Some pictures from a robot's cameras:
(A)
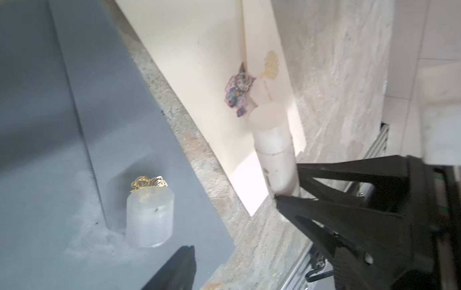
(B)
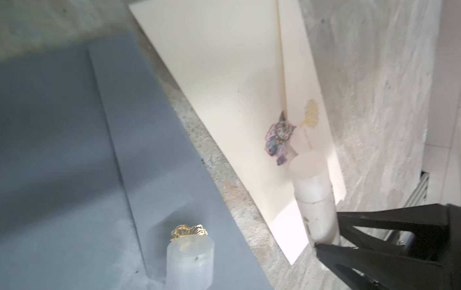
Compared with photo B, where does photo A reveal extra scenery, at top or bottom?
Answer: bottom
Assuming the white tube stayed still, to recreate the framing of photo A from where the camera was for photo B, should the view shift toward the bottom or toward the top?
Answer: toward the bottom
